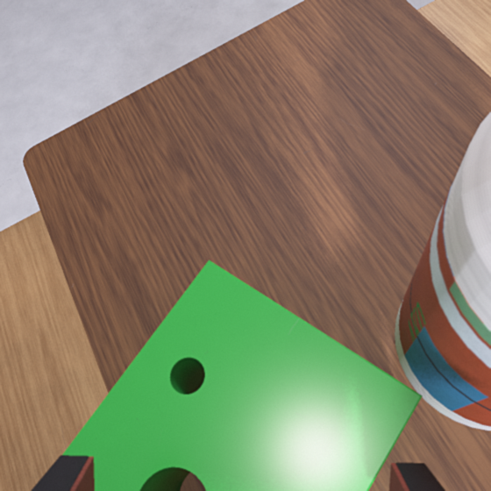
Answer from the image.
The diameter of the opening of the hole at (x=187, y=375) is 12 millimeters.
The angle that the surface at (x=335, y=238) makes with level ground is 0°.
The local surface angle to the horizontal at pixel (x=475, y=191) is 58°.
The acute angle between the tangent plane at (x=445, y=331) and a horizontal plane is 90°.
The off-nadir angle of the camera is 26°.
